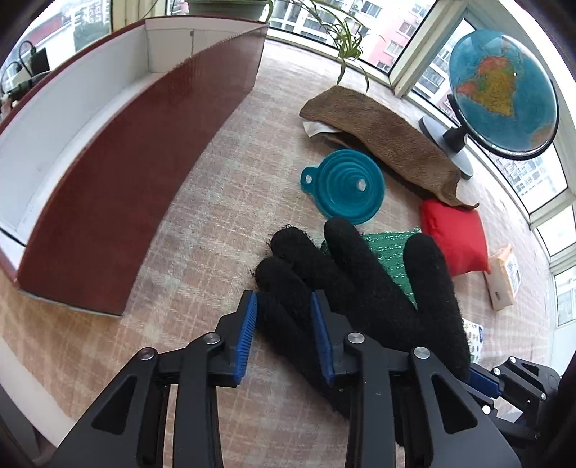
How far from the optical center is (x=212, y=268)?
0.154 meters

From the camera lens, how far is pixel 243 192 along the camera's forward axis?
0.606 feet

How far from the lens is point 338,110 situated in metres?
0.215

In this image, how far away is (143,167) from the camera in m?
0.102

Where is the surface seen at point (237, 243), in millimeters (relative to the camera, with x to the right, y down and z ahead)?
(-36, 3, 166)

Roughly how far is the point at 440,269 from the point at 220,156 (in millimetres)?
200

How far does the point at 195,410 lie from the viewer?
44mm

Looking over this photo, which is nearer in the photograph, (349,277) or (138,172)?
(138,172)

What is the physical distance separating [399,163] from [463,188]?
0.241 metres

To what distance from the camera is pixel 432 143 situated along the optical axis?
21.5cm

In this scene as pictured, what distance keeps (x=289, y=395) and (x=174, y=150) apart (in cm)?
19.2

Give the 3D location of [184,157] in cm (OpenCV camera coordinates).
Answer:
(-7.8, -6.4, 15.3)

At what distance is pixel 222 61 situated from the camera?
0.128 metres

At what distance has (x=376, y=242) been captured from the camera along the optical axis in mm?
180

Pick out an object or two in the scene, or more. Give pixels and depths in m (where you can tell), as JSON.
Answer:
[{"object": "globe", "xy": [500, 94]}, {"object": "checked tablecloth", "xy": [187, 223], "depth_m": 0.161}]

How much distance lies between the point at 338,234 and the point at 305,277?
36 mm

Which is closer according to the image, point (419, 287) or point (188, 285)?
point (419, 287)

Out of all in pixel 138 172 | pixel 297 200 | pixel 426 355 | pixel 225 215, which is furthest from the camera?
pixel 297 200
